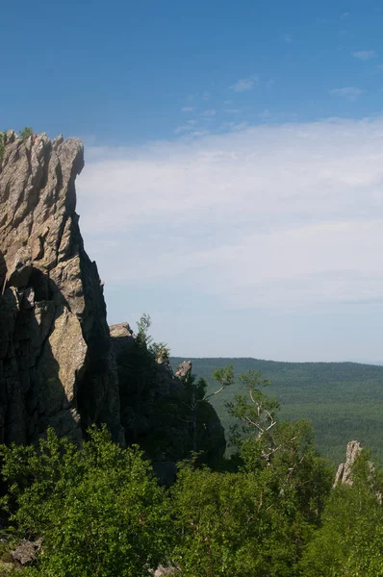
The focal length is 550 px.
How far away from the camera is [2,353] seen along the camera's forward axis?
5744 cm

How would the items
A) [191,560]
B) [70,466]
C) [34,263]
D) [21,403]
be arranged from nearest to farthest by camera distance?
[191,560], [70,466], [21,403], [34,263]

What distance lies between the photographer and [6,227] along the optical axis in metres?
74.8

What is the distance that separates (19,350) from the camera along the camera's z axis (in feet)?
205

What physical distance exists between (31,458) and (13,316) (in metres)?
25.9

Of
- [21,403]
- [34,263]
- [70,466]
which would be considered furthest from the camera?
[34,263]

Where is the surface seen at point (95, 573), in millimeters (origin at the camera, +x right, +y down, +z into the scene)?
(-4629, 13794, 26656)

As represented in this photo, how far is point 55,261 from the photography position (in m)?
72.6

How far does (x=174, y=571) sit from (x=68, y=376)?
34.0 m

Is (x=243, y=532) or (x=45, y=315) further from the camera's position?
(x=45, y=315)

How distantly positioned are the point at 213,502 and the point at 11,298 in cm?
3144

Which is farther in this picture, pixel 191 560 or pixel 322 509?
pixel 322 509

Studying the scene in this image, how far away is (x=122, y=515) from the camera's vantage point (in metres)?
30.0

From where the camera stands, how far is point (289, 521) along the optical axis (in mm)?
63031

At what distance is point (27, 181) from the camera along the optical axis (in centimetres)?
7656

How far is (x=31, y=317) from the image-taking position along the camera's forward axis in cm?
6438

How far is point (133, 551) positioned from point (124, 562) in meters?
0.88

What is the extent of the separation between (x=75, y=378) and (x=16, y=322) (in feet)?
30.3

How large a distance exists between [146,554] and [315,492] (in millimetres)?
52201

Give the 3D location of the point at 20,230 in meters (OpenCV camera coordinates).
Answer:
(-23.06, -7.86, 74.44)

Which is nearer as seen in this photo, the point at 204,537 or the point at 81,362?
the point at 204,537

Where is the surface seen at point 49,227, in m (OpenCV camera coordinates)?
(-19.15, -8.24, 74.38)

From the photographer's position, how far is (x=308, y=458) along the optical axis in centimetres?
7462
